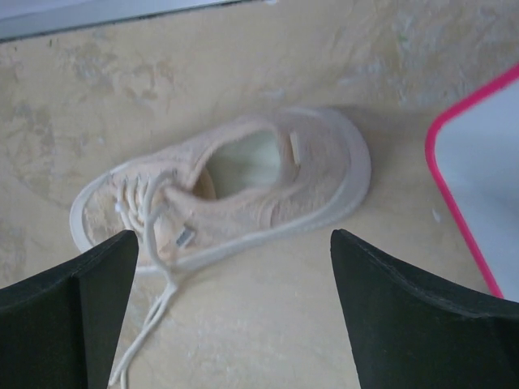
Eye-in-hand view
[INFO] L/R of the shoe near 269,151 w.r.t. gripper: Right
